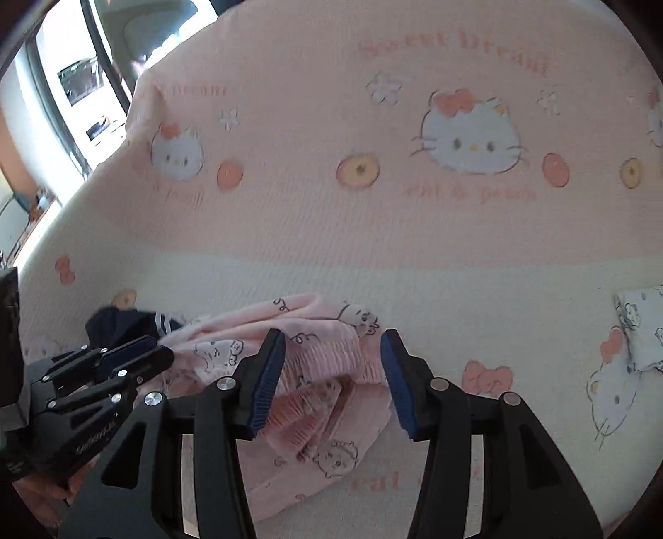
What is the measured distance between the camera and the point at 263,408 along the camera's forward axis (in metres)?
0.078

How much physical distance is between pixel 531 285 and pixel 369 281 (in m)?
0.181

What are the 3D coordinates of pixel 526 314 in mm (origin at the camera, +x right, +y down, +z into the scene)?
(191, 37, 193)

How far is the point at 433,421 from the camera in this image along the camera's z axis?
65mm

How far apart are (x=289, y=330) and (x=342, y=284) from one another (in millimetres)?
138

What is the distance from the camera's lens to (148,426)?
53mm

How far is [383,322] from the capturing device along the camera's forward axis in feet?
0.769

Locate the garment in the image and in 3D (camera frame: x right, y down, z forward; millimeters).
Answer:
(315, 373), at (-8, 56, 138)

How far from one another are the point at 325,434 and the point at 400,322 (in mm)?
122

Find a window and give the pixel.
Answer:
(62, 104)

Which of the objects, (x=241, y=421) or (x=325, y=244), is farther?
(x=325, y=244)

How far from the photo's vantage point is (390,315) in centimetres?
23.7

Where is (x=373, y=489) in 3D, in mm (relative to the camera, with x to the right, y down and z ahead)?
(34, 165, 144)

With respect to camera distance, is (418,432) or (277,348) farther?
(277,348)

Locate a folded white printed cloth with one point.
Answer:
[640,328]

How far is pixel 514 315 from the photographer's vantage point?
0.197 m

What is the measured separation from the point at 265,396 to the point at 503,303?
23.1cm

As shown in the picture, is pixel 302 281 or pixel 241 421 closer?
pixel 241 421

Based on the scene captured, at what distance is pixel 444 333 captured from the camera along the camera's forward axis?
8.31 inches

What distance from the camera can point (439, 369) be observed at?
0.632ft
